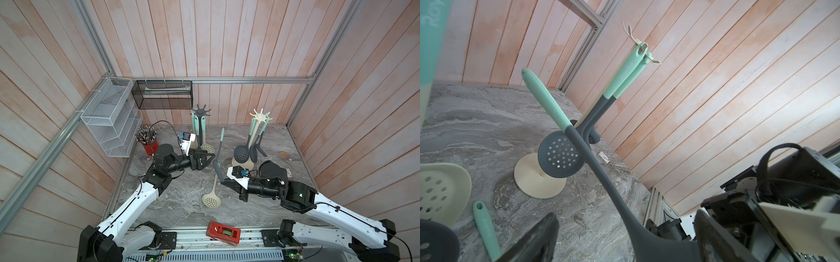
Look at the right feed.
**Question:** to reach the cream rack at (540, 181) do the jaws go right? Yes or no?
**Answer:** No

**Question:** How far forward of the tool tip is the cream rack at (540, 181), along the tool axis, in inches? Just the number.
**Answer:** 9.5

